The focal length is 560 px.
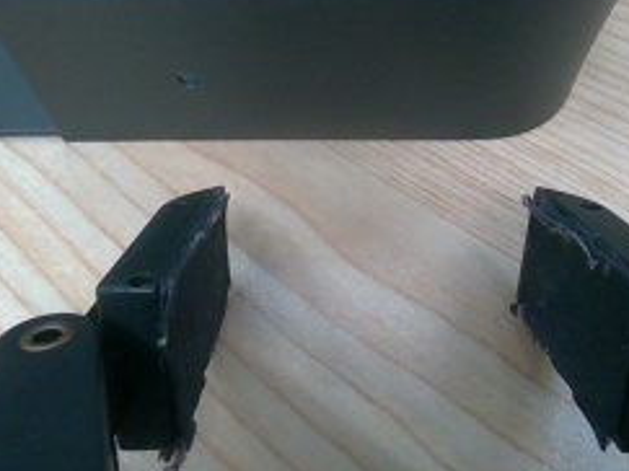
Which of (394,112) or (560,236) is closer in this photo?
(560,236)

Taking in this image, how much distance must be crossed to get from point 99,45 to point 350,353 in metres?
0.072

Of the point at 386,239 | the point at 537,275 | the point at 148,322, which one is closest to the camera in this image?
the point at 148,322

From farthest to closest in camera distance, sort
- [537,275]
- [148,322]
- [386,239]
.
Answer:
[386,239] > [537,275] > [148,322]

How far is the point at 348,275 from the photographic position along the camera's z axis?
0.111 m

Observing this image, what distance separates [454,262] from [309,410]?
40 mm

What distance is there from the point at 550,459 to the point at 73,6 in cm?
11.0

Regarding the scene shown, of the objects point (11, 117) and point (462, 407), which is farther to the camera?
point (11, 117)

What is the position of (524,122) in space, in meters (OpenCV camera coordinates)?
(0.046, -0.025, 0.122)

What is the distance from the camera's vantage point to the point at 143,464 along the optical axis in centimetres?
9.4

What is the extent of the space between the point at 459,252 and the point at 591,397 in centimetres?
4.4

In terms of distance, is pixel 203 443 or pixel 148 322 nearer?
pixel 148 322

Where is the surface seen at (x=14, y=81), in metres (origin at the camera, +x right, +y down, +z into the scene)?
(-0.072, -0.037, 0.132)

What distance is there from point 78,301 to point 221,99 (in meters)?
0.048

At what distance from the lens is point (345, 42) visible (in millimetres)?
98

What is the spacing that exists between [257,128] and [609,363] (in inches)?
3.20

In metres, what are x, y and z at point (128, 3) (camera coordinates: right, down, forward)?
(-0.031, -0.038, 0.091)

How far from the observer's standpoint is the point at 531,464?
95 mm

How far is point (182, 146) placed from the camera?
12.5 cm

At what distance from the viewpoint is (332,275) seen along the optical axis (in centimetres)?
11.1

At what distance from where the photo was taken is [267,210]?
0.117 metres

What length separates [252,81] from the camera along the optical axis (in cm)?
10.8

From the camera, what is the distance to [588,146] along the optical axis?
12.4 centimetres
